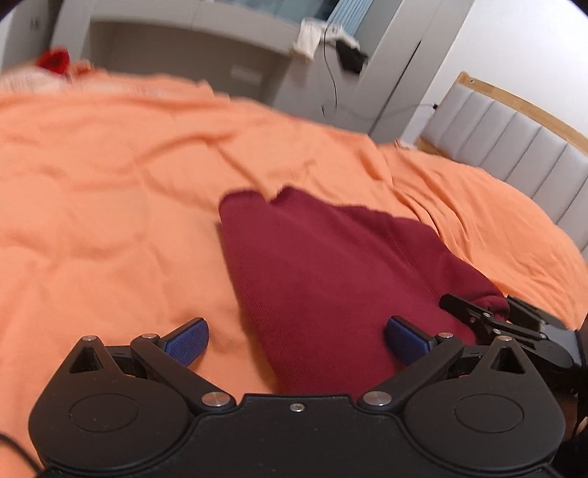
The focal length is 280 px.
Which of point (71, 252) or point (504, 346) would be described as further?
point (71, 252)

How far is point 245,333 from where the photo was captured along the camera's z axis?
16.1cm

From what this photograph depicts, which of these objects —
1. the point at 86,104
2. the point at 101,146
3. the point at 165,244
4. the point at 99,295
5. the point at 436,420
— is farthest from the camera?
the point at 86,104

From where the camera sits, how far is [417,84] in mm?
1598

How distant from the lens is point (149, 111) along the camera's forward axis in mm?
356

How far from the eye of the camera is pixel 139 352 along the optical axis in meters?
0.079

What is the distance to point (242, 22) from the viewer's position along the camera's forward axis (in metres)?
1.125

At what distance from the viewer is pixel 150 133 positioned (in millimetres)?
299

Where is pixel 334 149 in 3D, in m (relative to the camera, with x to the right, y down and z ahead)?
(0.073, -0.216, 0.533)

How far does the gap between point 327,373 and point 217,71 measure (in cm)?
222.1

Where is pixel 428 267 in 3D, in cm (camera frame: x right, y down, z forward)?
(12.8, 1.2, 24.9)

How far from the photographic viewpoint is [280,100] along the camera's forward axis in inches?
60.01

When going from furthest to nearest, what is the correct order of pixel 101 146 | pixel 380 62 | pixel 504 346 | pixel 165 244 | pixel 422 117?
pixel 422 117 > pixel 380 62 > pixel 101 146 > pixel 165 244 > pixel 504 346

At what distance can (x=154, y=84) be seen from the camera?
0.771 m

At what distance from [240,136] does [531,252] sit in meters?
0.629

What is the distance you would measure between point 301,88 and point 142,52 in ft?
4.177

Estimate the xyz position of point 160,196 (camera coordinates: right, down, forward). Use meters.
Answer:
(-0.130, -0.055, 0.231)

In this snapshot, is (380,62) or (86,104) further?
(380,62)

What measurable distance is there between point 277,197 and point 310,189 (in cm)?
12.1

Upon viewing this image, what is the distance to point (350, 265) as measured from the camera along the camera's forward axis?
0.706ft

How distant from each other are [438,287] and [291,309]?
0.154 meters

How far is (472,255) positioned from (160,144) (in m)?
0.528
